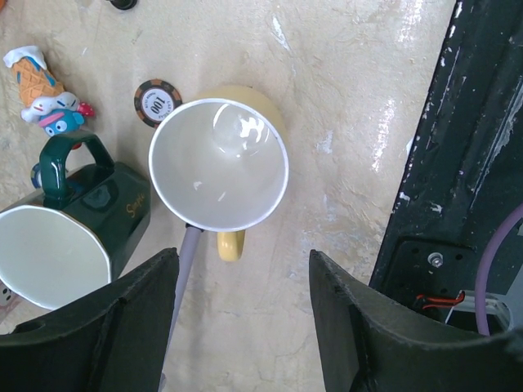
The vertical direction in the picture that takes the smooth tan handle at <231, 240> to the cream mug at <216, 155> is up.
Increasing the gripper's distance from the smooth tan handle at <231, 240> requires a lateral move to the right.
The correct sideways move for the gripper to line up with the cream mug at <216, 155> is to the left.
